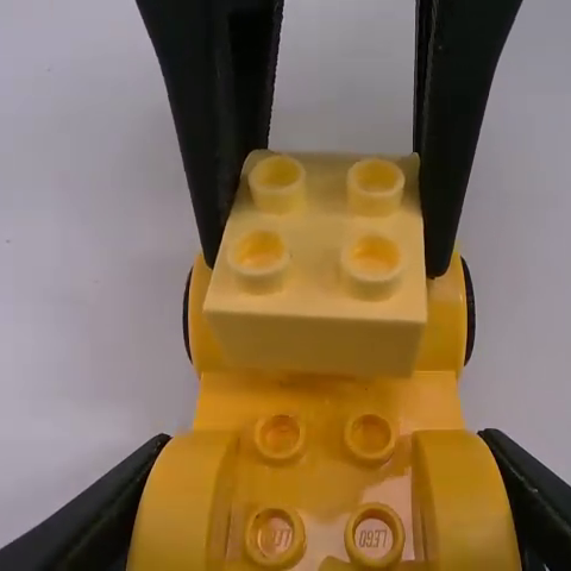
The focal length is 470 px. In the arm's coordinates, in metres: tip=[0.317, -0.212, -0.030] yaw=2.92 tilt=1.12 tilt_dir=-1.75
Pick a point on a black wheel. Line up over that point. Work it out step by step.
Black wheel: at (466, 274)
Where the gripper would land: (330, 458)
Gap right in the image ≈ 0.031 m
Gap up in the image ≈ 0.033 m
Image right, in the arm's axes = (cos(yaw), sin(yaw)) = (cos(2.92), sin(2.92)) = (-0.976, 0.220)
Image up, in the arm's axes = (-sin(yaw), cos(yaw)) = (-0.220, -0.976)
Move = gap right × image right + gap up × image up = 0.031 × (-0.976, 0.220) + 0.033 × (-0.220, -0.976) = (-0.038, -0.025) m
Target = tip + move = (0.317, -0.212) + (-0.038, -0.025) = (0.279, -0.237) m
Length of the move = √((-0.038)² + (-0.025)²) = 0.045 m
Lined up before the move (within 0.02 m)? 0.045 ≥ 0.02, so no
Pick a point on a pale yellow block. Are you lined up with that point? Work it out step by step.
Pale yellow block: at (287, 308)
Where the gripper would land: (330, 458)
Gap right in the image ≈ -0.003 m
Gap up in the image ≈ 0.011 m
Image right, in the arm's axes = (cos(yaw), sin(yaw)) = (cos(2.92), sin(2.92)) = (-0.976, 0.220)
Image up, in the arm's axes = (-sin(yaw), cos(yaw)) = (-0.220, -0.976)
Move = gap right × image right + gap up × image up = -0.003 × (-0.976, 0.220) + 0.011 × (-0.220, -0.976) = (0.001, -0.011) m
Target = tip + move = (0.317, -0.212) + (0.001, -0.011) = (0.318, -0.223) m
Length of the move = √(0.001² + (-0.011)²) = 0.011 m
Lined up (within 0.02 m)? 0.011 < 0.02, so yes
